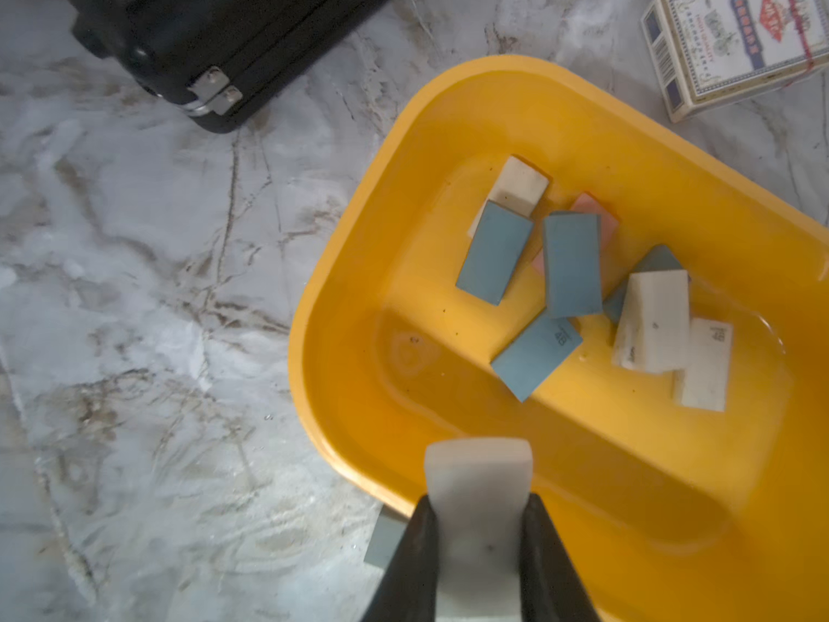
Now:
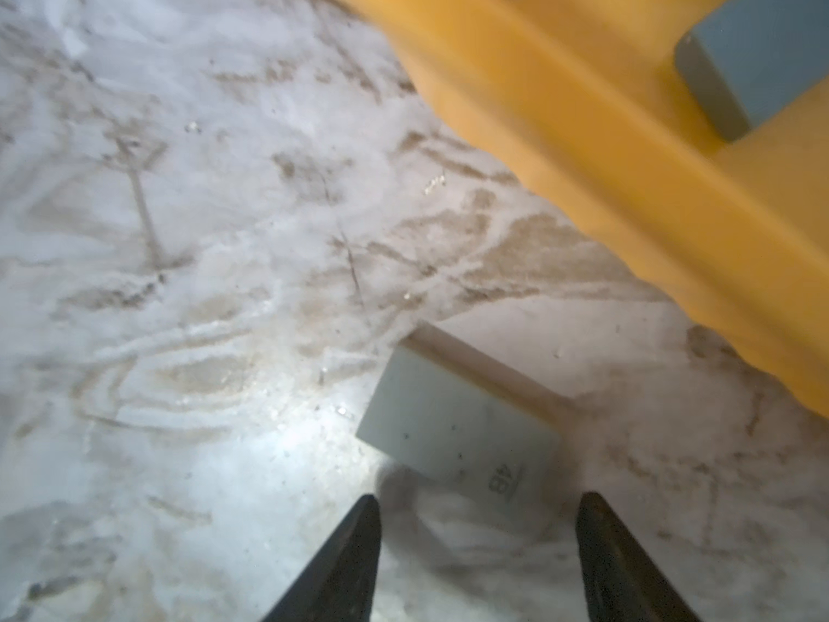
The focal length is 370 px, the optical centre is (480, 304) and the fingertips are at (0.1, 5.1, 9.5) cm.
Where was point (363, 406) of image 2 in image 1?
[365, 543]
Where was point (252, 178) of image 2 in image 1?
[300, 438]
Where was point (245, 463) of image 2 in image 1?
[306, 582]
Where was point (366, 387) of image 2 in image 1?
[366, 533]
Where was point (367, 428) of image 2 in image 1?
[368, 556]
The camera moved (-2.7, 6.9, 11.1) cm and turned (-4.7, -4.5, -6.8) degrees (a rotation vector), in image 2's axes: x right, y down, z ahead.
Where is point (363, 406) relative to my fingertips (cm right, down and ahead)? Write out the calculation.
In image 1: (365, 543)
Lens distortion: small, but non-square pixels can throw off triangulation
Estimated depth ≈ 9.7 cm
Right of the camera ≈ -3.1 cm
Down from the camera ≈ 2.5 cm
Offset = (right, down, depth) - fingertips = (-3.1, 2.5, 9.7) - (0.1, 5.1, 9.5) = (-3.2, -2.6, 0.2) cm
Between the fingers? no
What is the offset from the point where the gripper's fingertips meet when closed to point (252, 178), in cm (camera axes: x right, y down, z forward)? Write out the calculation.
In image 1: (300, 438)
Lens distortion: small, but non-square pixels can throw off triangulation
Estimated depth ≈ 9.4 cm
Right of the camera ≈ -5.8 cm
Down from the camera ≈ -3.0 cm
Offset = (right, down, depth) - fingertips = (-5.8, -3.0, 9.4) - (0.1, 5.1, 9.5) = (-5.9, -8.1, -0.1) cm
Between the fingers? no
